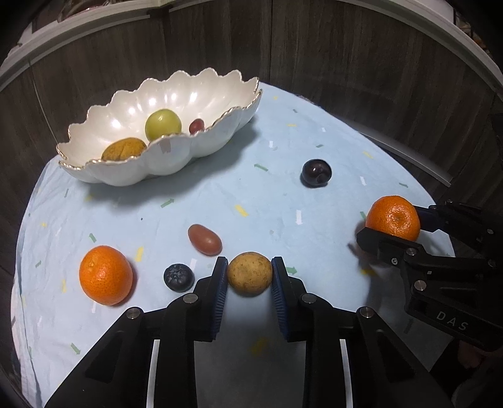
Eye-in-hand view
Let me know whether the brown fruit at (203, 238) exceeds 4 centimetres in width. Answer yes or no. No
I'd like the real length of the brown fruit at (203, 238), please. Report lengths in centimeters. 3.0 centimetres
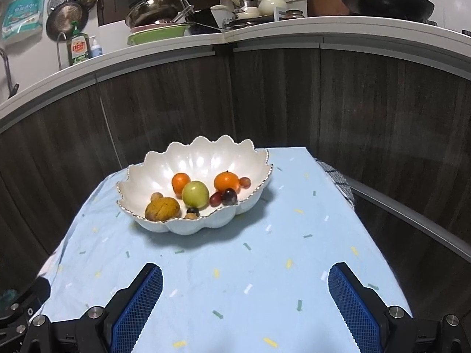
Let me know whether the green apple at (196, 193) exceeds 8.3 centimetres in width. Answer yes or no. No
